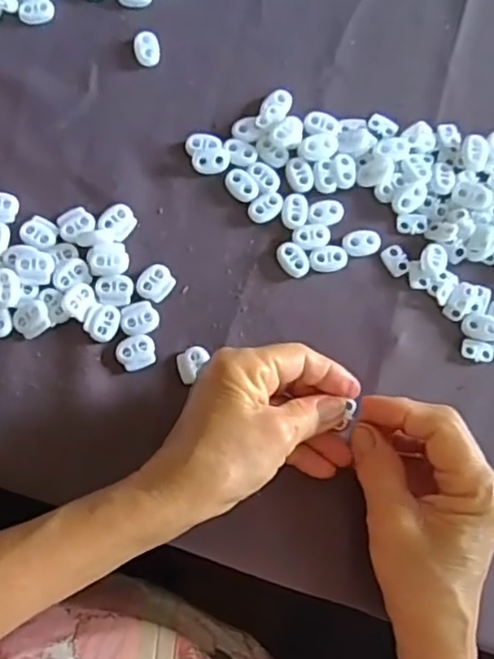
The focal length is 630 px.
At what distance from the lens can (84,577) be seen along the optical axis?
28.6cm

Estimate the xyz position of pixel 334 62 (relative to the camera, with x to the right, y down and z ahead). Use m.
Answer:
(0.055, -0.173, 0.439)

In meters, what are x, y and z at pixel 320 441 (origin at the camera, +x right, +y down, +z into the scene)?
(0.040, 0.062, 0.348)

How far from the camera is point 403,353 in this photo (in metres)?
0.385

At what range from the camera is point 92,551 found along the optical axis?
276mm

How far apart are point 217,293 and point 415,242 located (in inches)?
4.95

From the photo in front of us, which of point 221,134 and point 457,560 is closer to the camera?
point 457,560

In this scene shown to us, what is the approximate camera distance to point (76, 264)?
0.368m

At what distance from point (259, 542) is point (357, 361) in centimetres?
12.0

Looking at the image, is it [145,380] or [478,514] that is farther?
[145,380]

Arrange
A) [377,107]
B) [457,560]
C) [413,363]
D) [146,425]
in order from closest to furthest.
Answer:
[457,560]
[146,425]
[413,363]
[377,107]

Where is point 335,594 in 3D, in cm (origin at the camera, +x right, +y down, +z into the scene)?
(4.8, 14.5, 33.7)

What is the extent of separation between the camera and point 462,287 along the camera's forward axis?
40.0 cm

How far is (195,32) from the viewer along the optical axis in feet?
1.416

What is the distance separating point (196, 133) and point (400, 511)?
0.254 metres

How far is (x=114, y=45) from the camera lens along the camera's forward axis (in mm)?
421

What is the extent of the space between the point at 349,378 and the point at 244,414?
7.2 cm

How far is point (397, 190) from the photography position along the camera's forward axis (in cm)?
40.8

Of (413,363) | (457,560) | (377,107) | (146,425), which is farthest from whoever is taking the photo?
(377,107)

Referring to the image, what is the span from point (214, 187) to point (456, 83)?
0.177 metres

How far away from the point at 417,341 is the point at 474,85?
0.182 meters

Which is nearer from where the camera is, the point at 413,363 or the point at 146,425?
the point at 146,425

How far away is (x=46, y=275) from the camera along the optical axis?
361 millimetres
